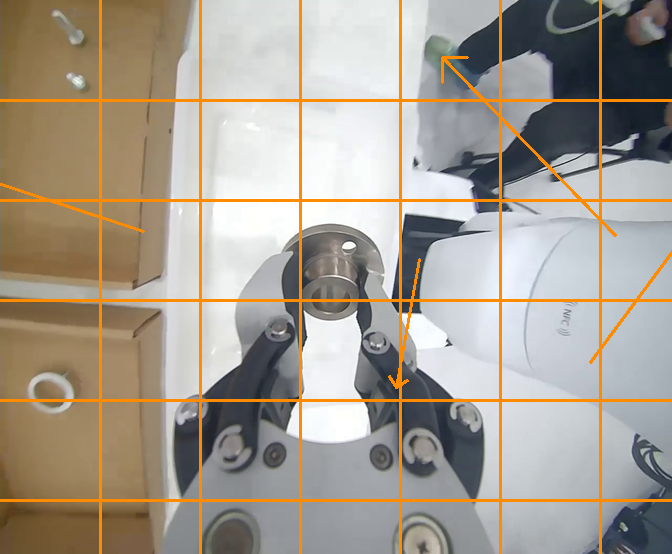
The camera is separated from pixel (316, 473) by 5.4 centimetres.
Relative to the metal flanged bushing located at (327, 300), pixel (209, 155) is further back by 14.0 centimetres.
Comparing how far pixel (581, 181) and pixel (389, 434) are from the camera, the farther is pixel (581, 181).
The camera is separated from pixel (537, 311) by 26.3 centimetres.
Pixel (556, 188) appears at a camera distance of 129.9 centimetres.
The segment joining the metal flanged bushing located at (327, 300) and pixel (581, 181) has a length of 201.8 centimetres.
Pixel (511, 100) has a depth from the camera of 117.1 centimetres.
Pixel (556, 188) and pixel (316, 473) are 185.1 centimetres apart.
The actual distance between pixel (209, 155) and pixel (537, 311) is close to 39.4 centimetres.
